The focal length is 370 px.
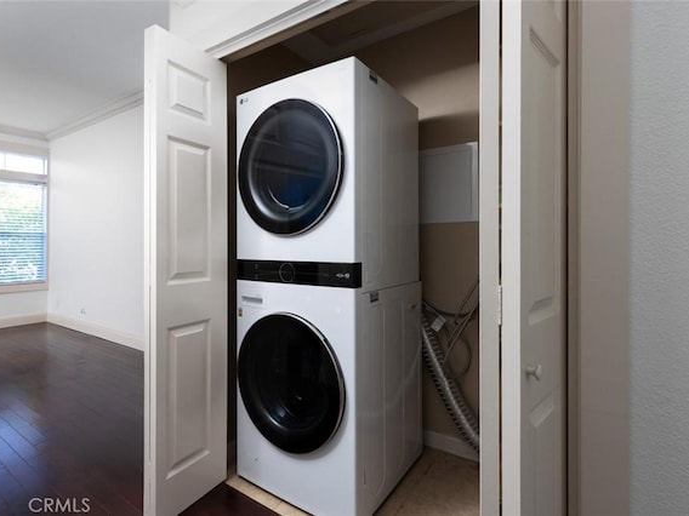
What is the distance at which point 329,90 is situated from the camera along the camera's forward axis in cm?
146

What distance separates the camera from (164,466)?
1.49 metres

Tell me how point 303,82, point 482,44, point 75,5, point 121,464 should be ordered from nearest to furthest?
point 482,44 < point 303,82 < point 121,464 < point 75,5

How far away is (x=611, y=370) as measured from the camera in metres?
0.99

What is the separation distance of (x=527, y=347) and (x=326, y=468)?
1111 mm

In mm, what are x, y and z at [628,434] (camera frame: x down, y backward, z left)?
(459, -975, -739)

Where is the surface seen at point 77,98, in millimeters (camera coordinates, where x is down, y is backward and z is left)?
(-1723, -3950, 2890)

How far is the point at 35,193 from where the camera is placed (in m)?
5.26

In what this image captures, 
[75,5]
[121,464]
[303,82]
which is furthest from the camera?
[75,5]

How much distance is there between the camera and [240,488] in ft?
5.68

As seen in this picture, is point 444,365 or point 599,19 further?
point 444,365

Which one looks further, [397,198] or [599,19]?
[397,198]

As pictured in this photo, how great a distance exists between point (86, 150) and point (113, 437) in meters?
3.98

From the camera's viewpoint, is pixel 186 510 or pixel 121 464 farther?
pixel 121 464

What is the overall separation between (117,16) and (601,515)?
3507 millimetres

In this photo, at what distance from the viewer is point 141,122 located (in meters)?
4.03

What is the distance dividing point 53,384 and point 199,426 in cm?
223

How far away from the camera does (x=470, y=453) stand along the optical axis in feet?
6.65

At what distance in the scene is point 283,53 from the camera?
2322 millimetres

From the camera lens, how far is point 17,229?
5104 millimetres

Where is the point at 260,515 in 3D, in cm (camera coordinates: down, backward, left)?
(109, -156, 36)

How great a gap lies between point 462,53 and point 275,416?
2.12m

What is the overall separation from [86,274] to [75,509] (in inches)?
154
